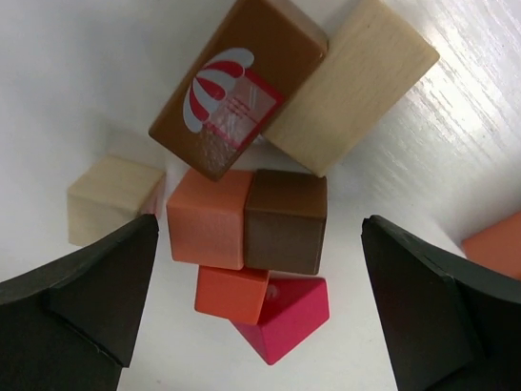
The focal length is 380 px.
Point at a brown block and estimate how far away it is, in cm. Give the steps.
Pixel: (266, 47)
Opposite edges: (201, 53), (277, 110)
Apparent size = sqrt((277 - 201)^2 + (110 - 53)^2) = 95 px
Physical size ≈ 2.9 cm
Distance from the camera = focal length * physical size / apparent size = 380 * 2.9 / 95 = 11.6 cm
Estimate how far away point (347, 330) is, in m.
0.205
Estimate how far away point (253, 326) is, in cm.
17.3
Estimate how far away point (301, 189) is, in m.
0.148
